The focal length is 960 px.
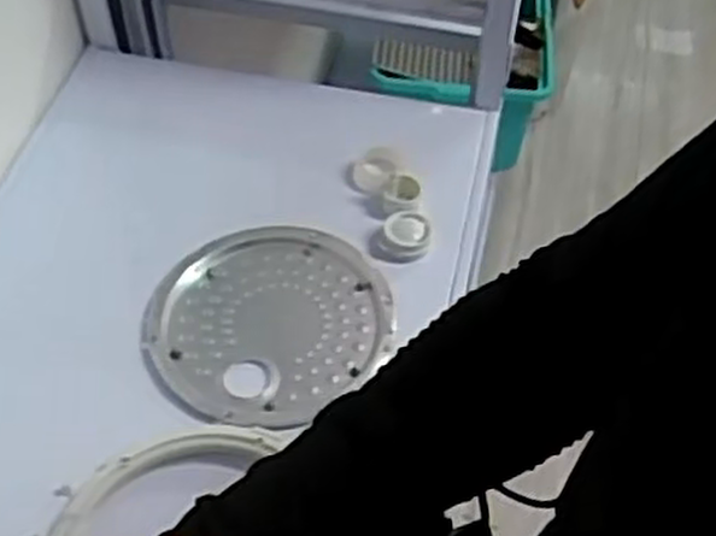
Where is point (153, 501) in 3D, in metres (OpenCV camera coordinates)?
(-0.136, 0.156, 0.649)

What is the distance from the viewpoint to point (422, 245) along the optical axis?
31.01 inches

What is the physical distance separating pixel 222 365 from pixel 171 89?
1.013ft

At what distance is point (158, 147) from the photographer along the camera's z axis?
0.870 meters

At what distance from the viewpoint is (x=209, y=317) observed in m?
0.756

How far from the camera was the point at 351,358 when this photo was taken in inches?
29.05

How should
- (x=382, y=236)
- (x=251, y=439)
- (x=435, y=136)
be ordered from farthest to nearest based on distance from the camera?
(x=435, y=136) → (x=382, y=236) → (x=251, y=439)

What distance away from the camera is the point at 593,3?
2560 mm

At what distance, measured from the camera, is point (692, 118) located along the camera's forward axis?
265.6 centimetres

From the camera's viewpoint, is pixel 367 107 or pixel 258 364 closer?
pixel 258 364

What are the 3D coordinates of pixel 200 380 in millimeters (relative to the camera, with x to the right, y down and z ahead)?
(-116, 83, 719)

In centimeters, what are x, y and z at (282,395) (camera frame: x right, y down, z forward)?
(-5.5, 9.4, 70.8)

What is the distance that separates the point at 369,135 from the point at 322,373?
0.286m

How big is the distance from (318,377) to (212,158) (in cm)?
26.9

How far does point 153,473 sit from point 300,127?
38.9cm

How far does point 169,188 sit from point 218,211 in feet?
0.161

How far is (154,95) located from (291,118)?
0.125 m

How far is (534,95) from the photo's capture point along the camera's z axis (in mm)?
1879

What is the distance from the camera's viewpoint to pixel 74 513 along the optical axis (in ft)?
2.068

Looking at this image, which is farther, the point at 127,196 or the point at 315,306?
the point at 127,196

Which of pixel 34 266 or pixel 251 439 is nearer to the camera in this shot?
pixel 251 439

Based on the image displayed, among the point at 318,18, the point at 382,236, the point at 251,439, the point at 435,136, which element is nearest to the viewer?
the point at 251,439

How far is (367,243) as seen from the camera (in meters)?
0.816
